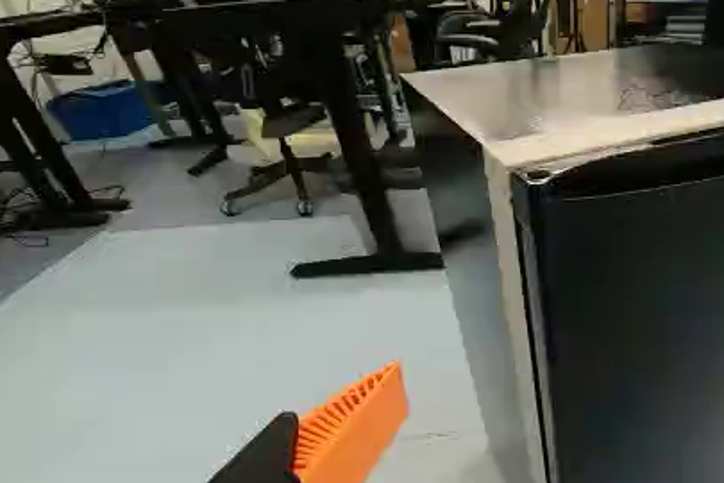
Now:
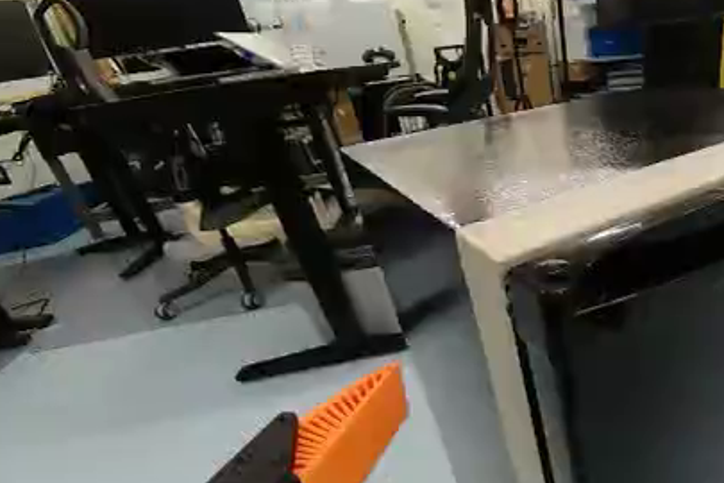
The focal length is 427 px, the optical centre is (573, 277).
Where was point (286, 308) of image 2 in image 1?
[336, 218]
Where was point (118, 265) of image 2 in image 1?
[186, 162]
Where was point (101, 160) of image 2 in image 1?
[174, 61]
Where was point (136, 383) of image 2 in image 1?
[204, 268]
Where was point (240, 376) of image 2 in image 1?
[293, 272]
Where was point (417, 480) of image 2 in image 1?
[438, 376]
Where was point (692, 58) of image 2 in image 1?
out of view
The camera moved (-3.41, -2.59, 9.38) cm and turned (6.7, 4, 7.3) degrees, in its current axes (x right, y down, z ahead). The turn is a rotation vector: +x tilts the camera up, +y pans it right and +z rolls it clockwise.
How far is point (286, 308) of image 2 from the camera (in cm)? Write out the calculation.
In image 1: (336, 218)
Lens distortion: small
Corrected for the turn = (336, 218) rotated by (-6.7, -4, -7.3) degrees = (294, 300)
Parallax in x = 294 − 286 = 8 px, too small to triangulate
Estimated depth ≈ 180.2 cm
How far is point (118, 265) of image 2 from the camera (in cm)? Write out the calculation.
In image 1: (186, 162)
Lens distortion: too large to triangulate
Estimated depth ≈ 254.4 cm
